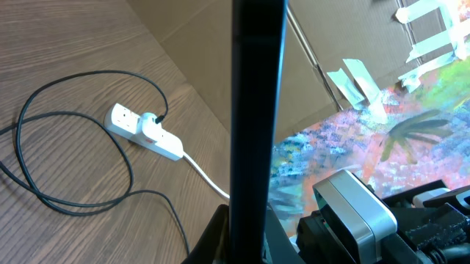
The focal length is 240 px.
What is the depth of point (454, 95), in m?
0.911
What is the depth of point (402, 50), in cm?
83.6
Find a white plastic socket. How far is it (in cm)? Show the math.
Pixel: (136, 127)
Endpoints: (140, 144), (154, 114)
Span in the image = sqrt((154 - 140)^2 + (144 - 114)^2) = 33 px
Real span: about 7.2 cm
Depth = focal length * real span / span in the image = 240 * 7.2 / 33 = 52.4 cm
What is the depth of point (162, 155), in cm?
58.6
